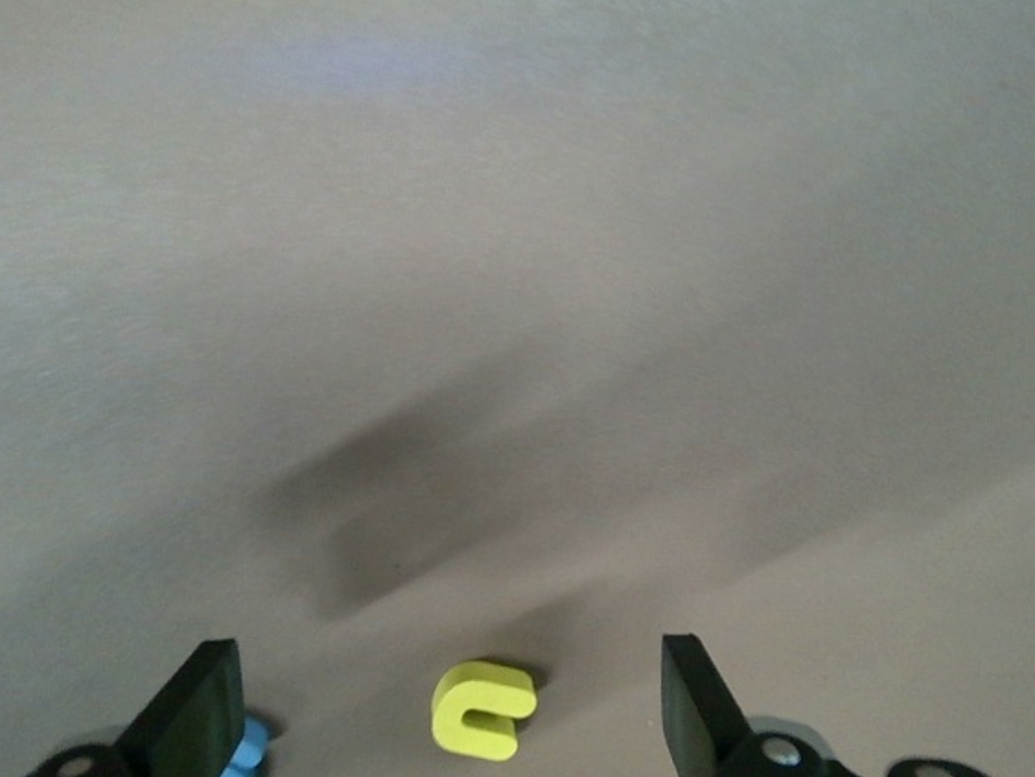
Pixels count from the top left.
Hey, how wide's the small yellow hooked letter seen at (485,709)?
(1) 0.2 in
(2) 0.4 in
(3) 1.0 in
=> (3)
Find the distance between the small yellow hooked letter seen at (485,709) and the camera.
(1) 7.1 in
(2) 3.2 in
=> (1)
